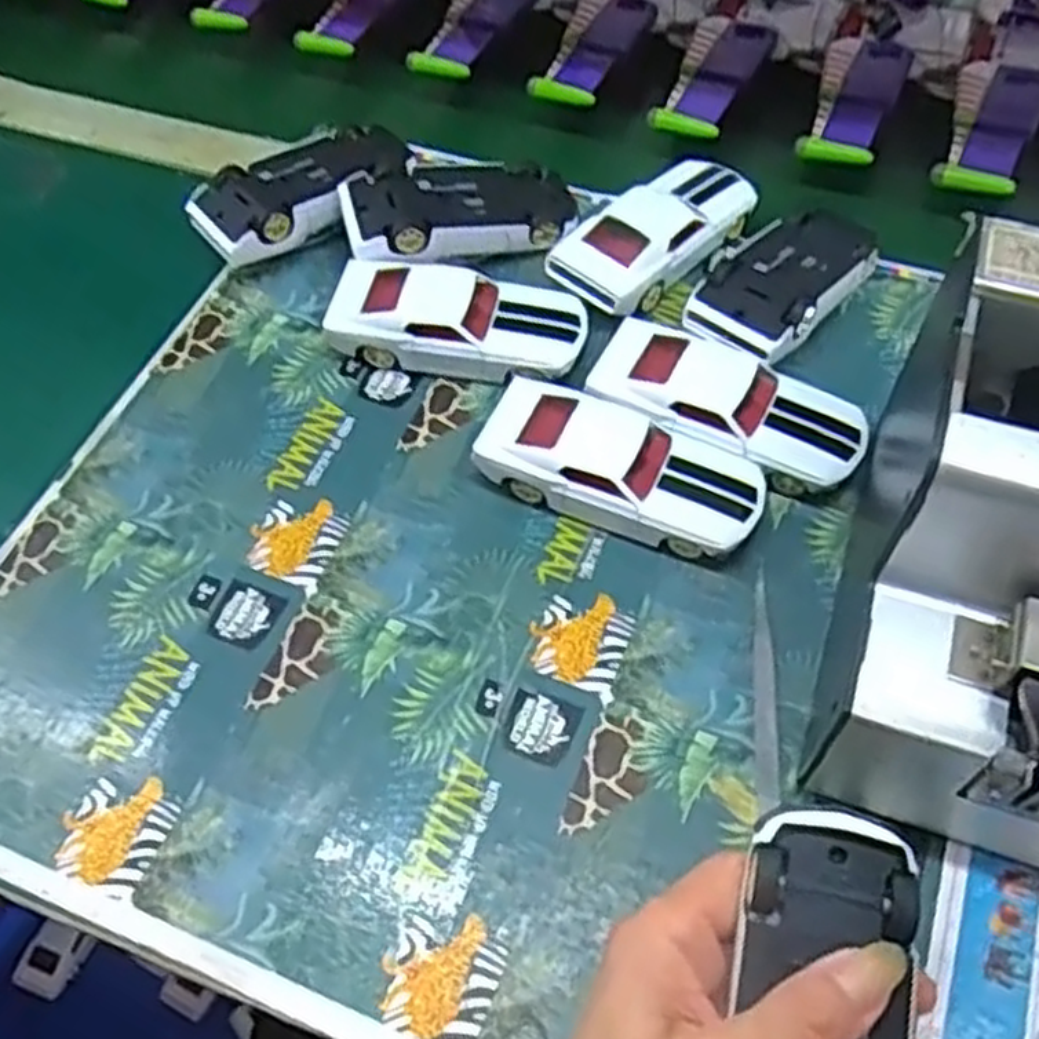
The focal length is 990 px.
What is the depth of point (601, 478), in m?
0.435
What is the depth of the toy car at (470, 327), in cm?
50.5
